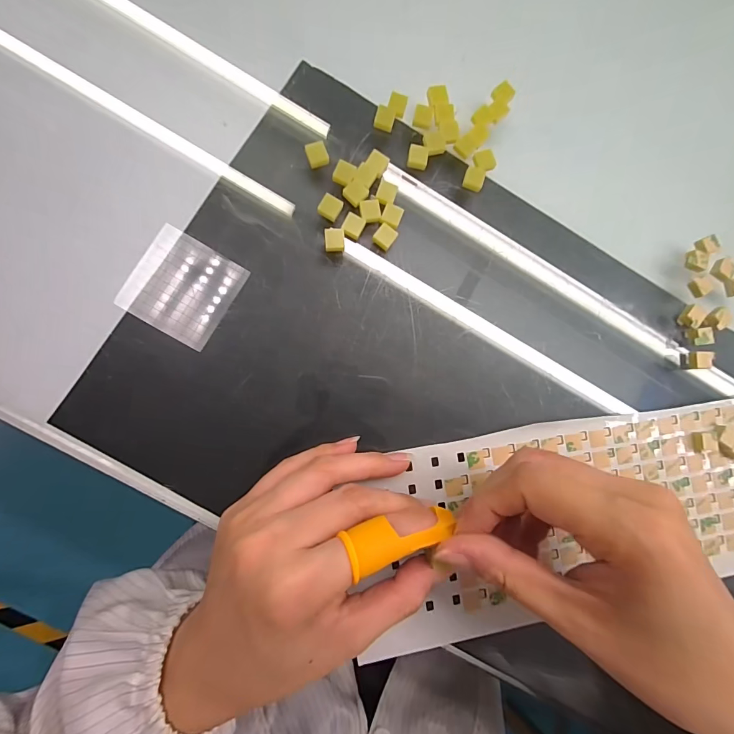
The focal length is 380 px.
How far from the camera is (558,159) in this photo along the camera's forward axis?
3.283ft

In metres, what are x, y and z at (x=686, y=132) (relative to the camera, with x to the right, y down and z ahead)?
(0.671, -0.493, 0.791)

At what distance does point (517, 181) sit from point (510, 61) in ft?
0.929

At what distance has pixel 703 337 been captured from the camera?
22.1cm

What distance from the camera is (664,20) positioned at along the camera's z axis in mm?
752

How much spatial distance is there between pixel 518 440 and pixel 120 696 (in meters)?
0.227

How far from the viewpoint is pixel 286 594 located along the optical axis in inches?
5.20

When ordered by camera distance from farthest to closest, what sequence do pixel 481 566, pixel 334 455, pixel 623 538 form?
pixel 334 455
pixel 481 566
pixel 623 538

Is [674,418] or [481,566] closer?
[481,566]

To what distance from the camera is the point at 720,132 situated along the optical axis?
747 mm

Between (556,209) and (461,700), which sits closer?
(461,700)

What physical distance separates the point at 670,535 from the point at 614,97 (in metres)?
1.115

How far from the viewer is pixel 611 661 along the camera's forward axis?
0.428ft

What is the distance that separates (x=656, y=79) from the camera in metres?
0.803

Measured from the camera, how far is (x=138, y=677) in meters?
0.173

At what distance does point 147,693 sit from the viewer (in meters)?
0.167

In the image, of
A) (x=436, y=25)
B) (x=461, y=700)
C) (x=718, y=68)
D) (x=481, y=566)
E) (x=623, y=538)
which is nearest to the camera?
(x=623, y=538)

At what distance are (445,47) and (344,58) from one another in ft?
0.889

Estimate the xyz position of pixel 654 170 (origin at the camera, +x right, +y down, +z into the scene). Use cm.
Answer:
(65.4, -44.9, 85.8)

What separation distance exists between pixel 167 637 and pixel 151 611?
0.022 meters

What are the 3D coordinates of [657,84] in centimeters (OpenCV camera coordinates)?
(62.1, -60.3, 80.5)

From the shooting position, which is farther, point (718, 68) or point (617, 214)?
point (617, 214)

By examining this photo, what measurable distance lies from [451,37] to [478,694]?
1311 mm
